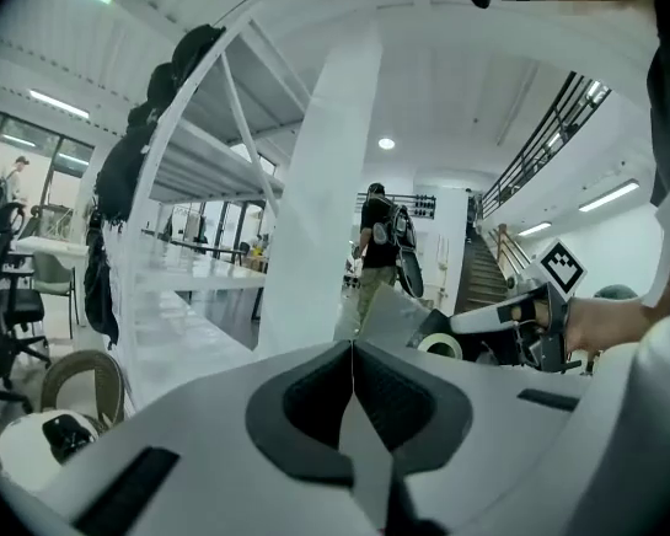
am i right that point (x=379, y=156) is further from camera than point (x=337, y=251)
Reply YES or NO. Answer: YES
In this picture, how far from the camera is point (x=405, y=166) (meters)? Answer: Its depth is about 5.95 metres.
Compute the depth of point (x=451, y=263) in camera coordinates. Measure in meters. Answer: Its depth is about 2.43 metres.
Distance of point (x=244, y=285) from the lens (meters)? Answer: 0.67 metres or so.
